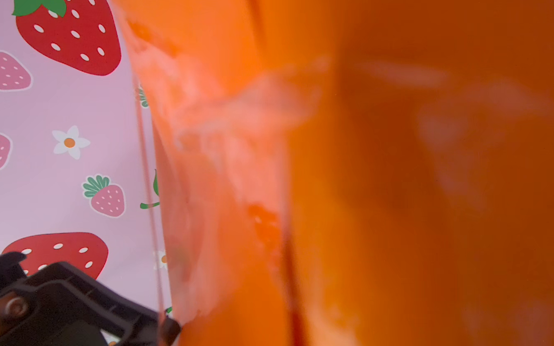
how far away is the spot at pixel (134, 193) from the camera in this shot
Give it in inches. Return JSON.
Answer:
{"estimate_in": 26.0}
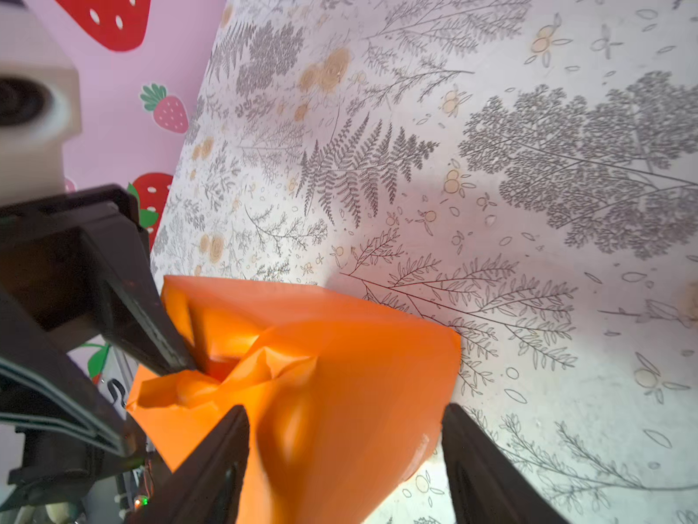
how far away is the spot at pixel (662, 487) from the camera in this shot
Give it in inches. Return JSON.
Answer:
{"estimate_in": 5.2}
